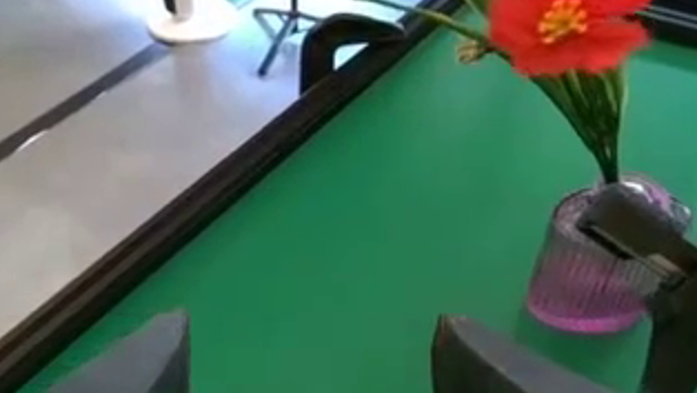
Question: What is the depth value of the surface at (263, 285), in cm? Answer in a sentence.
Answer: From the viewpoint of this photo, the surface at (263, 285) is 41.9 cm away.

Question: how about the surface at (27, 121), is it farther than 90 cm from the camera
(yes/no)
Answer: yes

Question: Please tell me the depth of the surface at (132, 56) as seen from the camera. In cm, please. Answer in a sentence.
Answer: The surface at (132, 56) lies at roughly 217.3 cm from the camera.

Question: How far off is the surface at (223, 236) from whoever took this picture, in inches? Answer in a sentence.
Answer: The range from the camera to the surface at (223, 236) is 17.7 in.

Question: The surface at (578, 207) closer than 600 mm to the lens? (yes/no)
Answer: yes

